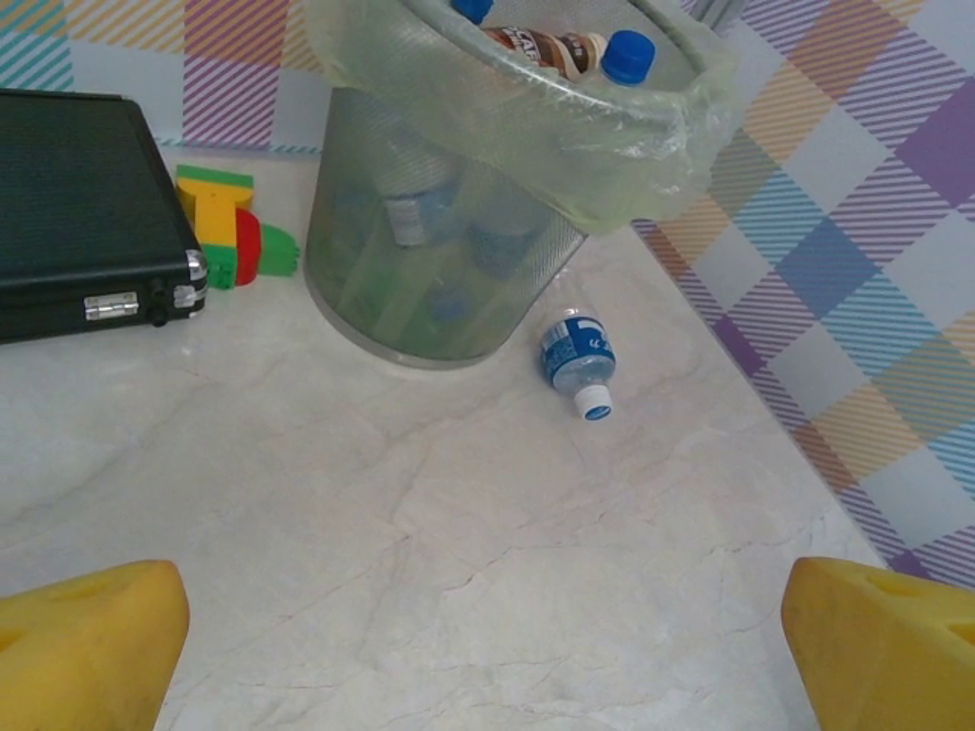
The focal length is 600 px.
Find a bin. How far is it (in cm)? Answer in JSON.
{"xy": [473, 166], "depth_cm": 36.1}
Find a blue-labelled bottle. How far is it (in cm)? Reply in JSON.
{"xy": [576, 351], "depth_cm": 54.0}
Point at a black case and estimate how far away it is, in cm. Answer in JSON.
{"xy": [99, 250], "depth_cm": 39.8}
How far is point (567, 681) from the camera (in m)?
0.412
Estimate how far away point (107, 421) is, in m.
0.397
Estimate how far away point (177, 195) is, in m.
0.461
